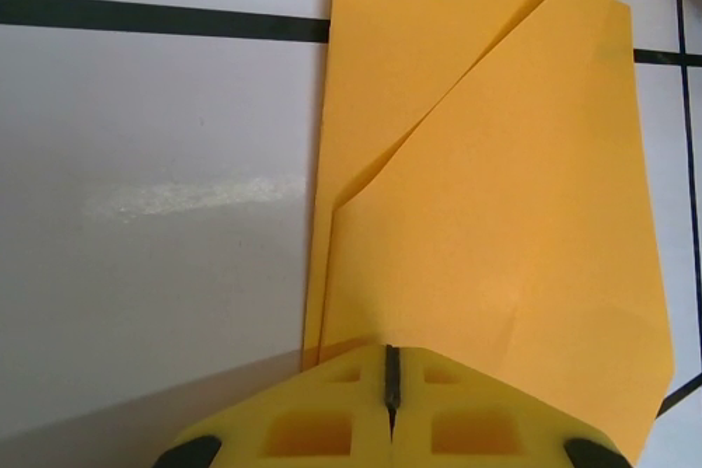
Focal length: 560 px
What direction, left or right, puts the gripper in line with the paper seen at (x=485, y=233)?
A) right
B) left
A)

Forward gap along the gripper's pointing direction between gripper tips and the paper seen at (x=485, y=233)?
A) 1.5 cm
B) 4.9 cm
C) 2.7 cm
C)

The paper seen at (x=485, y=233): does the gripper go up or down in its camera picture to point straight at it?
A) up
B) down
A)

